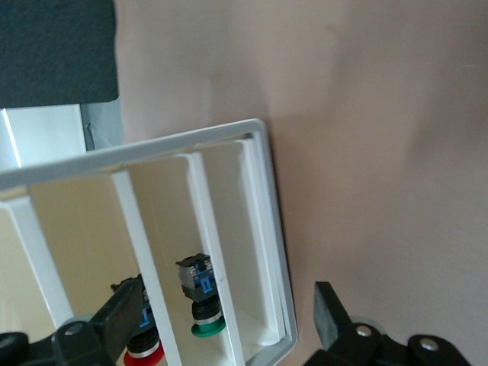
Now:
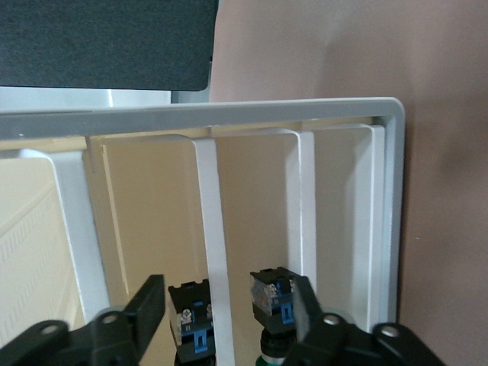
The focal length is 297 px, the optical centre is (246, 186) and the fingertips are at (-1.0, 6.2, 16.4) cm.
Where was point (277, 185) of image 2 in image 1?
[183, 192]
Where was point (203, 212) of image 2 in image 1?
[127, 223]
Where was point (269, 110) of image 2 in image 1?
[164, 144]
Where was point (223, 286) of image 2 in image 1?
[153, 273]
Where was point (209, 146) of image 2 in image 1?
[124, 176]
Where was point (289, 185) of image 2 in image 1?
[191, 191]
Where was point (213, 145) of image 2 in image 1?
[127, 174]
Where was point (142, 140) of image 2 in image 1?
[71, 181]
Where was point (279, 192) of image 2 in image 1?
[186, 197]
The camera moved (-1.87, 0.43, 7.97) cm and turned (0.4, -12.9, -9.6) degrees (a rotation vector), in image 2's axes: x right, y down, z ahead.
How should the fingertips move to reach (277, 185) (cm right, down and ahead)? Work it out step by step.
Same point in image 1: (183, 192)
Lens distortion: small
Corrected for the turn = (183, 192) rotated by (-0.4, 12.9, 9.6) degrees = (250, 189)
Parallax in x = 250 - 277 = -27 px
Pixels from centre = 250 - 246 = 4 px
Depth = (focal length · move right - pixels from centre · move ahead) / parallax = (297 · (-1.87) - 4 · 7.97) / (-27) = (-555.39 - 31.88) / (-27) = -587.27 / (-27) = 21.8 cm
Right of the camera = (x - centre x) · depth / focal length = (277 - 246) · 21.8 / 297 = 2.3 cm
Down from the camera = (y - centre y) · depth / focal length = (185 - 186) · 21.8 / 297 = -0.1 cm
From the fingertips = (right, down, depth) - fingertips = (2.3, -0.1, 21.8) - (-1.0, 6.2, 16.4) = (3.3, -6.3, 5.4) cm
Would closing now pinch that exact spot? no
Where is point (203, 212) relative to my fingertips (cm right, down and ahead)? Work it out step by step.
Same point in image 1: (127, 223)
Lens distortion: small
Corrected for the turn = (127, 223) rotated by (-0.4, 12.9, 9.6) degrees = (195, 209)
Parallax in x = 195 - 203 = -8 px, too small to triangulate
Depth by eye ≈ 16.9 cm
Right of the camera = (x - centre x) · depth / focal length = (203 - 246) · 16.9 / 297 = -2.4 cm
Down from the camera = (y - centre y) · depth / focal length = (212 - 186) · 16.9 / 297 = 1.5 cm
From the fingertips = (right, down, depth) - fingertips = (-2.4, 1.5, 16.9) - (-1.0, 6.2, 16.4) = (-1.4, -4.7, 0.5) cm
Would closing now pinch that exact spot? no
